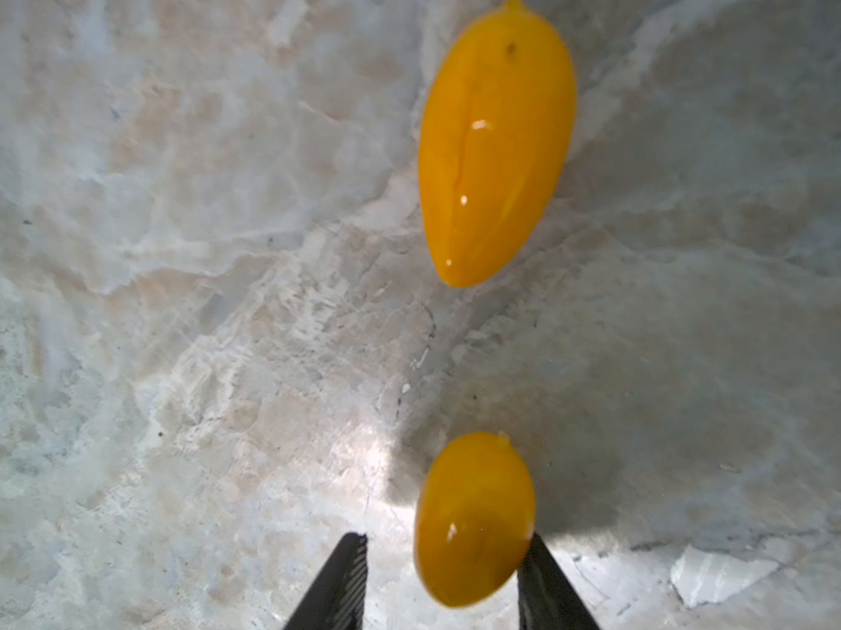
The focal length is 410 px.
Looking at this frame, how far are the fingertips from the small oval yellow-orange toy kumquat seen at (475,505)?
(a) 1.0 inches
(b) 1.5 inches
(a)
